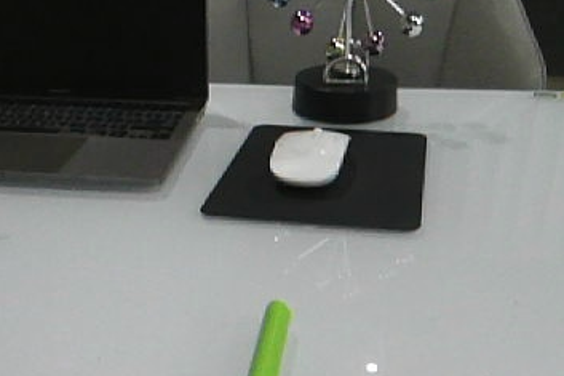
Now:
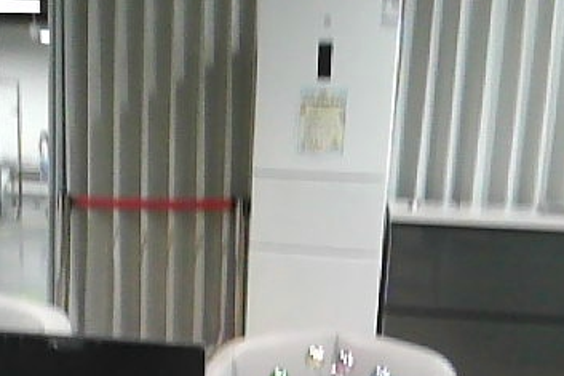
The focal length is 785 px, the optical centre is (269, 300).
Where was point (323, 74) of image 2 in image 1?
out of view
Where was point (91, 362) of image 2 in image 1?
out of view
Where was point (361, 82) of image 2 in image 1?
out of view
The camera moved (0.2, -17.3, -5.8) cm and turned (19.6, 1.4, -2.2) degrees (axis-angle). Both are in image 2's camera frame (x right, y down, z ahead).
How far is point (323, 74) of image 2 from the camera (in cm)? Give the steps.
In image 1: out of view, so can't triangulate
Estimated depth ≈ 318.2 cm
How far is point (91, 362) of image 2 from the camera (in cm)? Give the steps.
In image 1: out of view, so can't triangulate
Estimated depth ≈ 87.1 cm
